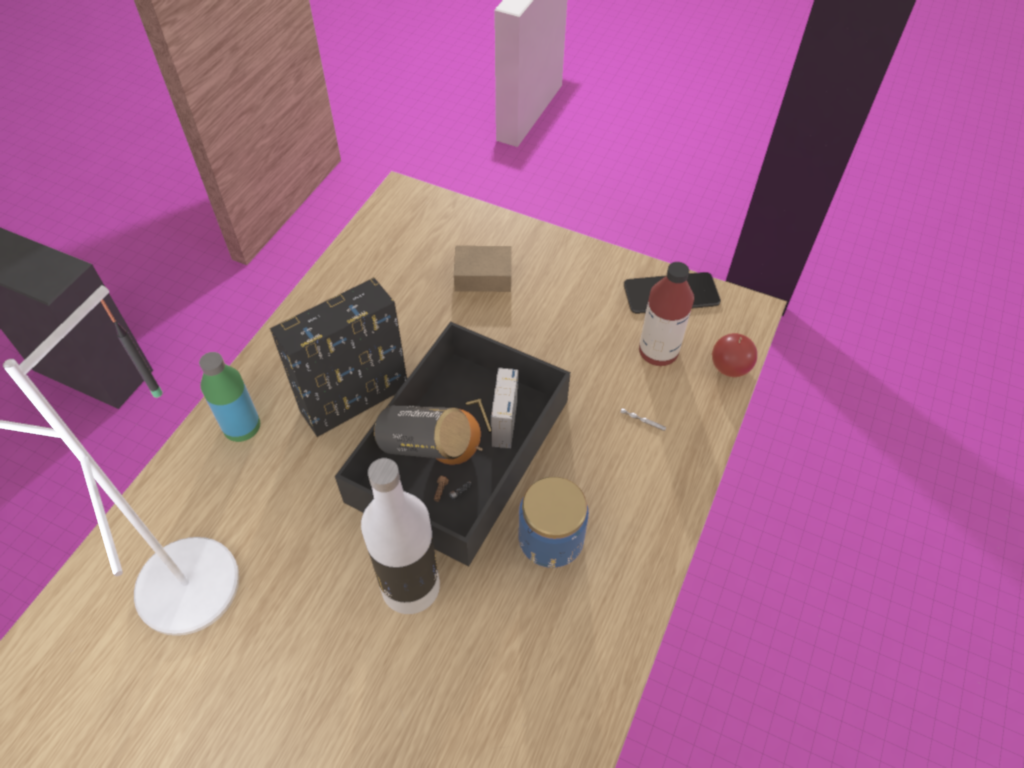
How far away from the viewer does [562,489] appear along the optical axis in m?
1.06

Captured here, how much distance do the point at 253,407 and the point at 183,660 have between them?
13.81 inches

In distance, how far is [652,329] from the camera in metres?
1.24

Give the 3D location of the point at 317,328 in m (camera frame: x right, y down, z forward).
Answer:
(-0.252, -0.072, 1.084)

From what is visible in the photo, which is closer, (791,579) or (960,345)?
(791,579)

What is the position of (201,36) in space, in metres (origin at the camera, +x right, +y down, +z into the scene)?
(-0.759, -0.850, 2.045)

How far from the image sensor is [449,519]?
1141 millimetres

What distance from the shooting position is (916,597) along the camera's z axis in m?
1.96

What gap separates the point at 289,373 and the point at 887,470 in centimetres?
165.3

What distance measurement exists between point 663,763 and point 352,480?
1045 millimetres

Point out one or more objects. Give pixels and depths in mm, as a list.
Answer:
- pen (138, 360): 820 mm

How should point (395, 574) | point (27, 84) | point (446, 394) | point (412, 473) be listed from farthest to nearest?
point (27, 84), point (446, 394), point (412, 473), point (395, 574)

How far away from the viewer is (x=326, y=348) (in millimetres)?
1093

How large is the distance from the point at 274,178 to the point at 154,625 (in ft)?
5.81

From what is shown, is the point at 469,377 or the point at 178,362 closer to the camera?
the point at 469,377

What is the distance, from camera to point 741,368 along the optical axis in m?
1.25

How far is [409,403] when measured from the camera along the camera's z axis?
122.0 centimetres

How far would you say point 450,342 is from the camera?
4.176 feet
